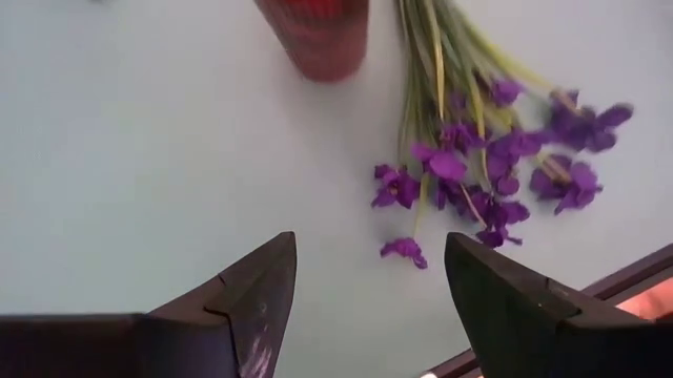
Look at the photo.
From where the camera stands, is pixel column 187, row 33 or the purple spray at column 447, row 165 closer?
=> The purple spray at column 447, row 165
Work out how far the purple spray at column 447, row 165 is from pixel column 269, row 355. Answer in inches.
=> ~5.8 in
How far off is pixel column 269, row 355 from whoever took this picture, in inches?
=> ~3.1 in
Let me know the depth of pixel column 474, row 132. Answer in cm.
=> ~21.1 cm
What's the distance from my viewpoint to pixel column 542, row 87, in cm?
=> ~21.7 cm
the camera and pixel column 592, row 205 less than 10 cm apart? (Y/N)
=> N
